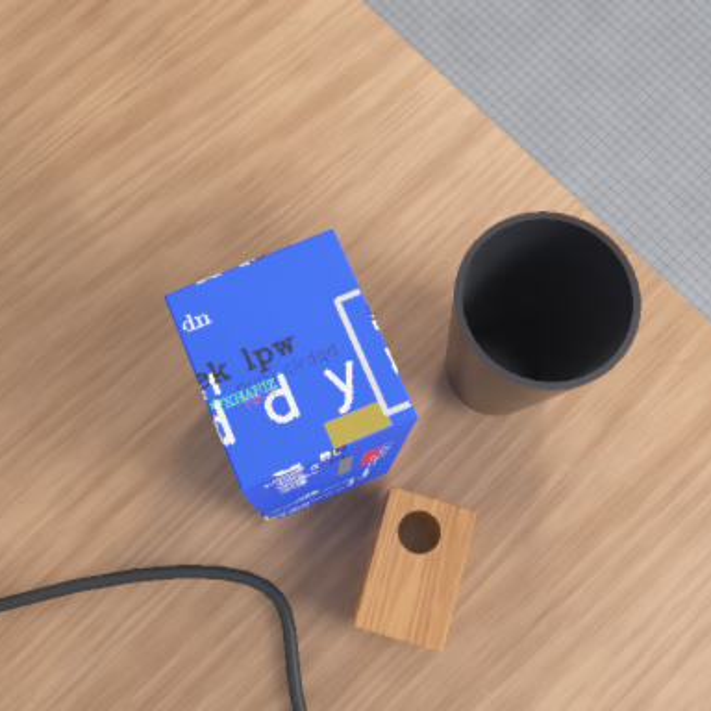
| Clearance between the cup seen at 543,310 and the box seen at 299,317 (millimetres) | 35 millimetres |
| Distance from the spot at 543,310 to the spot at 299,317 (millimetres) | 167 millimetres |
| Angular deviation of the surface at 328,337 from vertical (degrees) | 90 degrees |
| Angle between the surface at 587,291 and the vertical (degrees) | 5 degrees |
